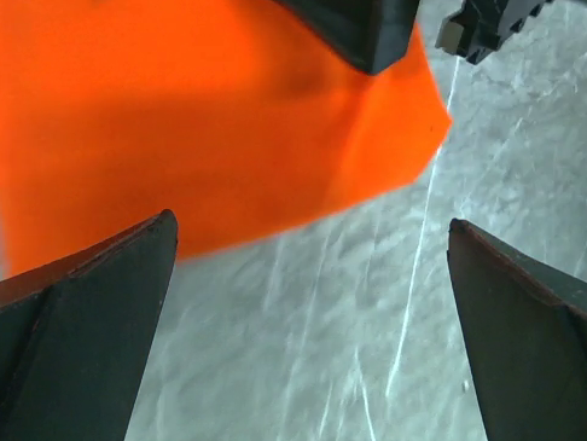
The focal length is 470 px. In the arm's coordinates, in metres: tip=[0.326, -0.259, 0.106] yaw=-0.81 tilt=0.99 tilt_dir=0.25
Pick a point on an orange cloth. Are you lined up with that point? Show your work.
Orange cloth: at (135, 83)
Going straight down, the gripper lands at: (212, 200)
Offset right in the image ≈ -0.032 m
Offset up in the image ≈ 0.050 m
Image right, in the arm's axes = (cos(yaw), sin(yaw)) = (cos(-0.81), sin(-0.81)) = (0.689, -0.724)
Image up, in the arm's axes = (-sin(yaw), cos(yaw)) = (0.724, 0.689)
Move = offset right · image right + offset up · image up = -0.032 · (0.689, -0.724) + 0.050 · (0.724, 0.689) = (0.014, 0.058) m
Goal = tip + move = (0.326, -0.259) + (0.014, 0.058) = (0.340, -0.201) m
Distance to move = √(0.014² + 0.058²) = 0.060 m
Lined up (within 0.02 m)? 0.060 ≥ 0.02, so no
